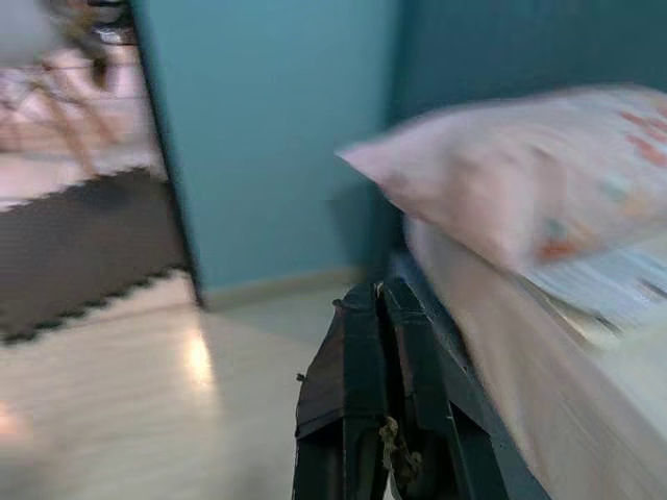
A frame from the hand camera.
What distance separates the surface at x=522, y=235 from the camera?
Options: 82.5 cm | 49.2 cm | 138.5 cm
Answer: 49.2 cm
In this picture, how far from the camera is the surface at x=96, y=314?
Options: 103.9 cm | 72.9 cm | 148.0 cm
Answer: 103.9 cm
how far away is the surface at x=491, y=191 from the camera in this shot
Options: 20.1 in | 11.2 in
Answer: 20.1 in
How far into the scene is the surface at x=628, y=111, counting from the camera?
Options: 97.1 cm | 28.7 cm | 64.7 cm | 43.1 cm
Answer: 64.7 cm
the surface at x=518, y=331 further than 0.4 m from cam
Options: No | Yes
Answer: Yes
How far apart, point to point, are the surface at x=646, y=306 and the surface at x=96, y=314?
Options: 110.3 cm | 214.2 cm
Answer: 110.3 cm
